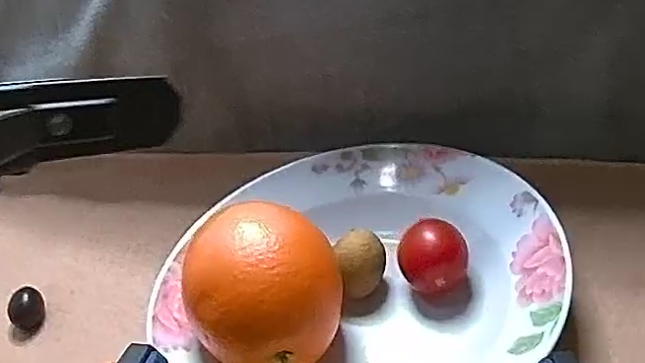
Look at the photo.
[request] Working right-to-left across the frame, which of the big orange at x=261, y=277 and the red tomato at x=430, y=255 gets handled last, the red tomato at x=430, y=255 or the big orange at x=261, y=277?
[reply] The big orange
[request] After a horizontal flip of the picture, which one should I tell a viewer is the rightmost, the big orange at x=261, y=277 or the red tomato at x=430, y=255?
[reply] The big orange
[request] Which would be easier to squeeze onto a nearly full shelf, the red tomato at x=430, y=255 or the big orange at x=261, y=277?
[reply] The red tomato
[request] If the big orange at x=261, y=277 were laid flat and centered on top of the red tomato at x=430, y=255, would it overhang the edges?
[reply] Yes
